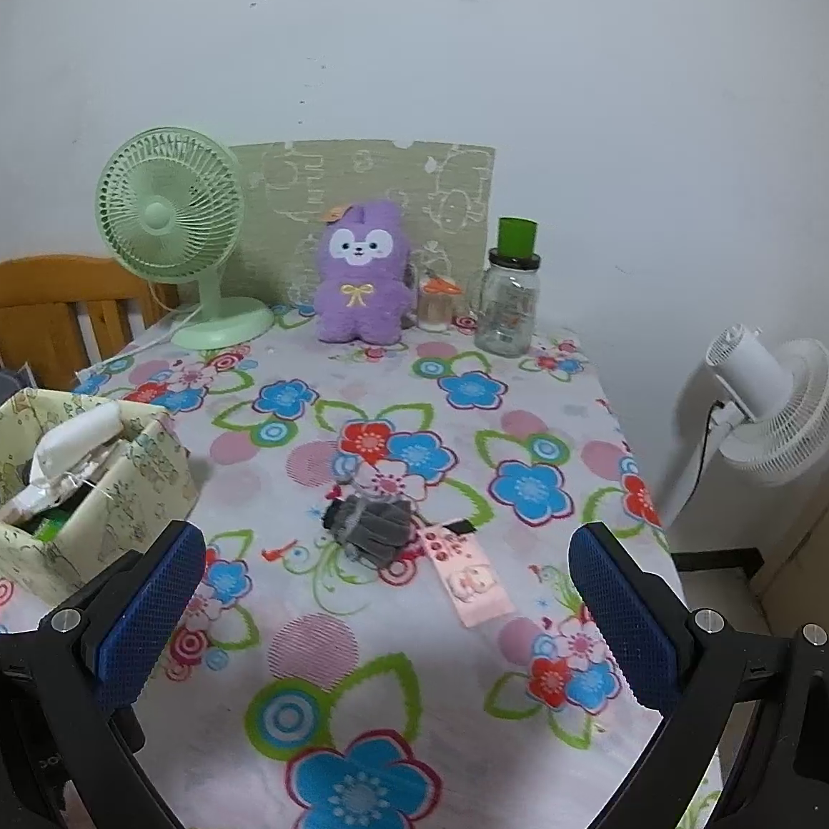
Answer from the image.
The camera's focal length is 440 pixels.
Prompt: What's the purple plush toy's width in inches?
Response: 4.7 inches

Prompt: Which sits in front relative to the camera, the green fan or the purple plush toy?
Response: the green fan

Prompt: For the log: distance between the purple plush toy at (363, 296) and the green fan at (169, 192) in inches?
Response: 11.6 inches

